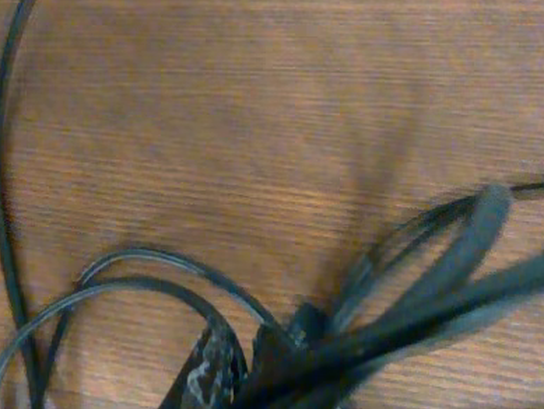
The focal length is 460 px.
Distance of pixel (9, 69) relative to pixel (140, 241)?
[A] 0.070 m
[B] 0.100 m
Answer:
A
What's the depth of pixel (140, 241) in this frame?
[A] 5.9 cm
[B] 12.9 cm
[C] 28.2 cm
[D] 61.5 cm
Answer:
B
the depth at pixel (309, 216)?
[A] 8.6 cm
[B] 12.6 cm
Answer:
B
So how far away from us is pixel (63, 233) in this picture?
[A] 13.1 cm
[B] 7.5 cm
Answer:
A
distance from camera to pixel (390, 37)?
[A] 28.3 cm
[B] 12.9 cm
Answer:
B
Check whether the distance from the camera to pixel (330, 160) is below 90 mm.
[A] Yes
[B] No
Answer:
B
